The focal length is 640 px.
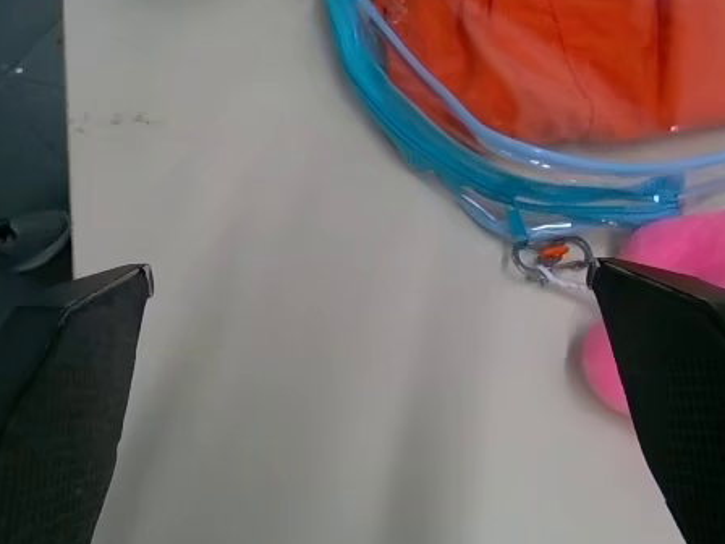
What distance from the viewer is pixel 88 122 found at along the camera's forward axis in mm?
270

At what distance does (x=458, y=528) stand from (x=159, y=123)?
7.74 inches

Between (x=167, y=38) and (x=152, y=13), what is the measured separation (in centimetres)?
2.1

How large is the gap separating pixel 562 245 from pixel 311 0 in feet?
0.564

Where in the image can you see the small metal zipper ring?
(554, 258)

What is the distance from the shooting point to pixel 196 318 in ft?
0.729

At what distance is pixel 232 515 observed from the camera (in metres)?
0.187

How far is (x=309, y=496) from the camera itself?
19.1 cm

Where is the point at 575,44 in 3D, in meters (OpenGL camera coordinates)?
(0.087, 0.093, -0.258)

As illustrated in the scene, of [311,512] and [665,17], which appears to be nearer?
[311,512]

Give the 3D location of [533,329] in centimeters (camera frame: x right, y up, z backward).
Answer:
(5.7, -1.9, -21.8)

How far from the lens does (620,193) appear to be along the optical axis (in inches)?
9.38

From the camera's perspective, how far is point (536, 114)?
24.6 cm

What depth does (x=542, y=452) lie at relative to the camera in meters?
0.198

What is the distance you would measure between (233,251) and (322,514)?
0.321 ft

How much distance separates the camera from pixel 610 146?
0.250m

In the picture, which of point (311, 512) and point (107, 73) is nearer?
point (311, 512)

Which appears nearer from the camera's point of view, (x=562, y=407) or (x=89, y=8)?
(x=562, y=407)
